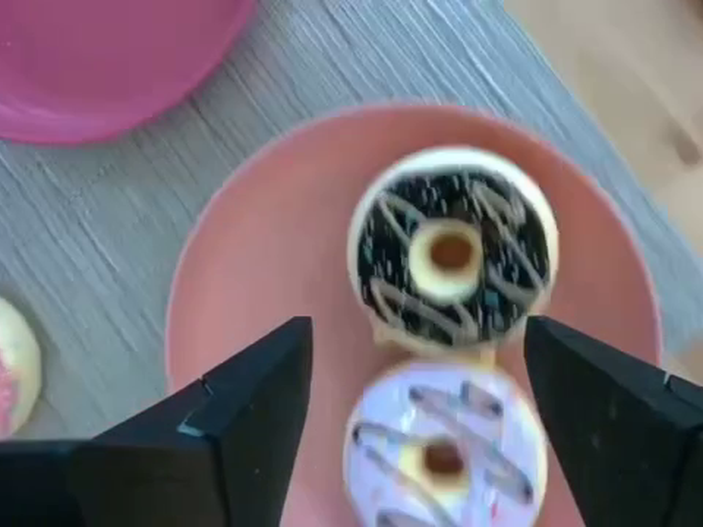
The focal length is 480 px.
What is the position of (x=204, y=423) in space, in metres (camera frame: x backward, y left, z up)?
(-0.062, 0.019, -0.020)

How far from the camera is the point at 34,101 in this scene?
24.1 centimetres

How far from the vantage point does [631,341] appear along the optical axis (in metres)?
0.175

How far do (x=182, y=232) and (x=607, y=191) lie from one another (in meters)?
0.196

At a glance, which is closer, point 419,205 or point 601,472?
point 601,472

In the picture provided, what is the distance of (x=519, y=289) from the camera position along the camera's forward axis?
171 mm

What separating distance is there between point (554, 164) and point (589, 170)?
4.0 cm

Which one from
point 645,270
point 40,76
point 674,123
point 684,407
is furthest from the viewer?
point 40,76

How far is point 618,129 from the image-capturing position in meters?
0.200

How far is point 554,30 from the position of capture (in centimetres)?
20.4

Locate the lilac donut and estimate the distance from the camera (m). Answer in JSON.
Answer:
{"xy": [444, 454], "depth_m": 0.178}

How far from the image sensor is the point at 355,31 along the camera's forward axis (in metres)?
0.218

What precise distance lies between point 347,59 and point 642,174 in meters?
0.140

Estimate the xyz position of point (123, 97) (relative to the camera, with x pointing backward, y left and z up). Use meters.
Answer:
(-0.232, 0.106, 0.078)

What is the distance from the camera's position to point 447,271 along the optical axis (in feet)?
0.588

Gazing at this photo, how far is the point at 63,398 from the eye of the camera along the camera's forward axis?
0.250 meters

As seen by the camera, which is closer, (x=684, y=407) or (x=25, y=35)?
(x=684, y=407)

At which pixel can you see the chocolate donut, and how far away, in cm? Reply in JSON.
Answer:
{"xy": [453, 264], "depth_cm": 17.9}

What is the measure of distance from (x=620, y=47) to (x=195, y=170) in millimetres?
200
